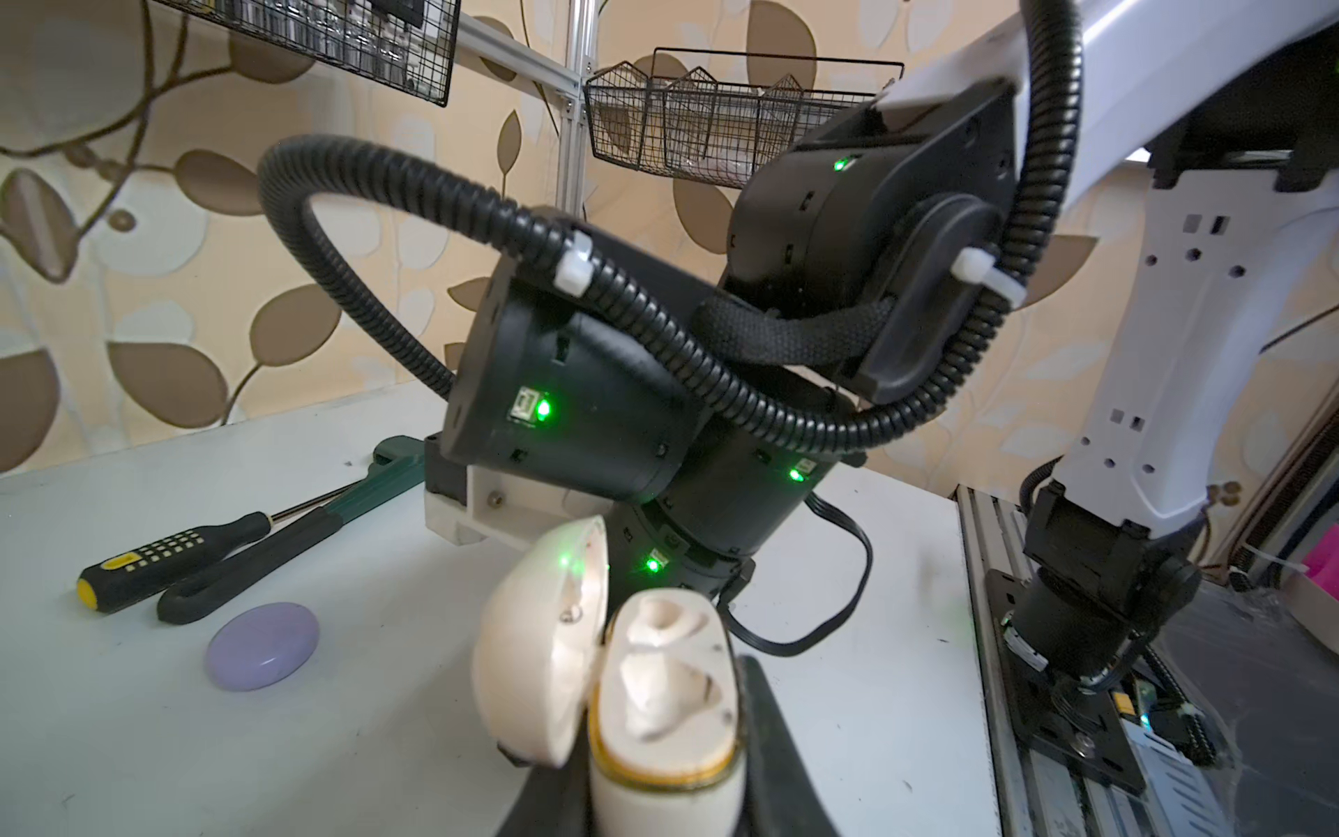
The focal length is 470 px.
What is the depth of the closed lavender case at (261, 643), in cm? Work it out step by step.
Real span ≈ 4.4 cm
Edge pixels: (247, 611), (277, 681)
Span in pixels = √((277 - 247)² + (681 - 611)²) = 76 px
Depth = focal length · real span / span in pixels = 470 · 4.4 / 76 = 27.2 cm
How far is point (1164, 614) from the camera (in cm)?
29.9
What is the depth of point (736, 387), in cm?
11.9
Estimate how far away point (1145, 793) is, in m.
0.294
